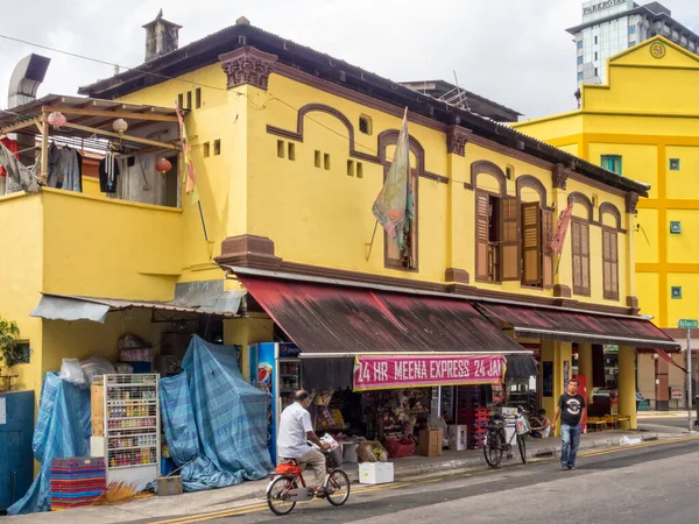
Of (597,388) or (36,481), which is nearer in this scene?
(36,481)

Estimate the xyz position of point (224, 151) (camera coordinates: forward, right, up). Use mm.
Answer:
(17766, -2493, 2191)

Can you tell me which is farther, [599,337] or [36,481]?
[599,337]

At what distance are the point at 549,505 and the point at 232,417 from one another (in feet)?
18.9

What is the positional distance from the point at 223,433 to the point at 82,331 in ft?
11.0

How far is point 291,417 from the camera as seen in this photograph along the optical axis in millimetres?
13109

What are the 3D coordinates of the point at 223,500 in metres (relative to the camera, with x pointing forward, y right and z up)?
(14.16, -2.01, -3.78)

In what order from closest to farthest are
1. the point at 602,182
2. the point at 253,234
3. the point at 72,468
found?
the point at 72,468 < the point at 253,234 < the point at 602,182

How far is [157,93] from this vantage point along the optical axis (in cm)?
1961

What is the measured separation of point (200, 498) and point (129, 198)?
827 centimetres

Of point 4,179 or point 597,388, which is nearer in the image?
point 4,179

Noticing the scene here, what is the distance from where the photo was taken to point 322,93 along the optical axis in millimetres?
19125

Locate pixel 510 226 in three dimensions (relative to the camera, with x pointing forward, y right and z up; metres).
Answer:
(24.81, 4.49, 0.99)

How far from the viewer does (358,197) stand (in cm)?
2000

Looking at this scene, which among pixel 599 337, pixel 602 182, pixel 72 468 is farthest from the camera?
pixel 602 182

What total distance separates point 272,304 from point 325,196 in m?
3.63

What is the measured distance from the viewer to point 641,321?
32.2m

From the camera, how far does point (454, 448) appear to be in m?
21.7

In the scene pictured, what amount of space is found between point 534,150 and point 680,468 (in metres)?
11.4

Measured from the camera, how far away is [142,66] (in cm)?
1934

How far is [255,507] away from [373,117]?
1003 cm

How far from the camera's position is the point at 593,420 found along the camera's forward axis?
28922mm

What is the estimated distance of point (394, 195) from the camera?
62.2ft
